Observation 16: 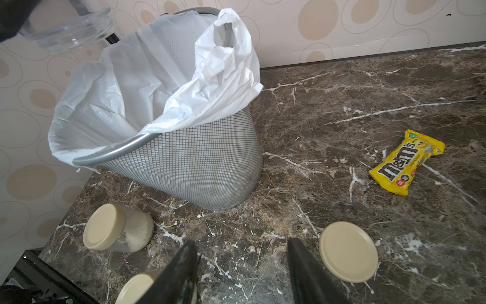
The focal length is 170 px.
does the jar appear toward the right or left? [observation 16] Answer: Left.
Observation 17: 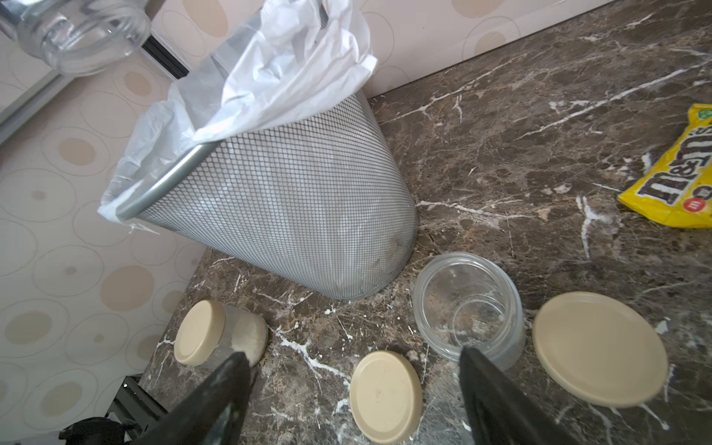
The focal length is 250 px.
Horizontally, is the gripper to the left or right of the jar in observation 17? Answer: Right.
